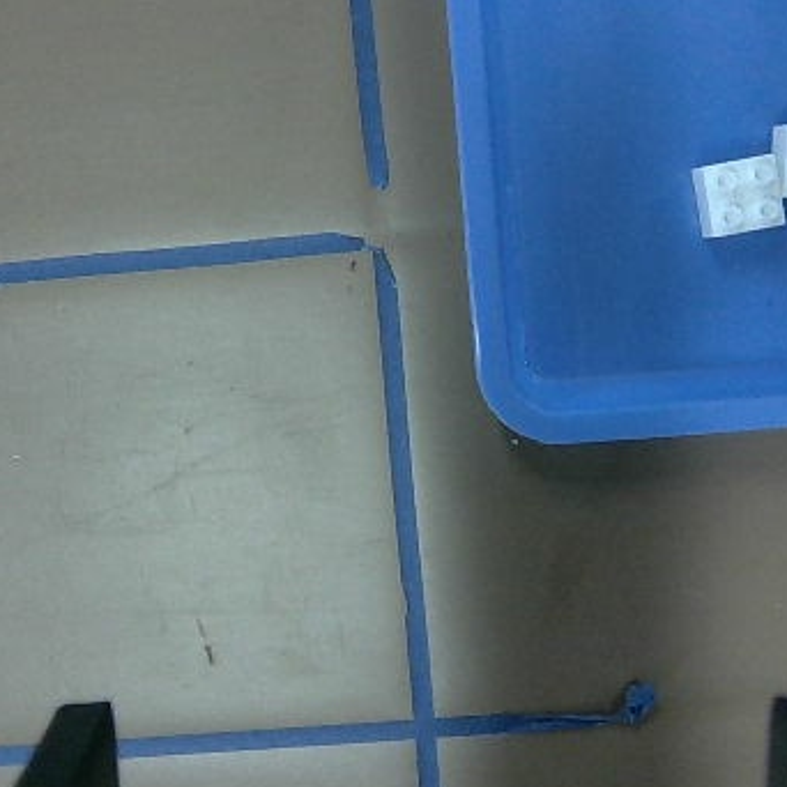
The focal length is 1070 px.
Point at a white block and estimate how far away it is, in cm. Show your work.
Location: (739, 199)
Edge pixels: (698, 203), (778, 189)
Size in pixels = √((778 - 698)² + (203 - 189)²) = 81 px
Physical size ≈ 3.5 cm
Depth = focal length × physical size / size in pixels = 1070 × 3.5 / 81 = 46.2 cm
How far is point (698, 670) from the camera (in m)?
0.511
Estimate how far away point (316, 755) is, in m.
0.525
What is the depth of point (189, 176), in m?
0.505
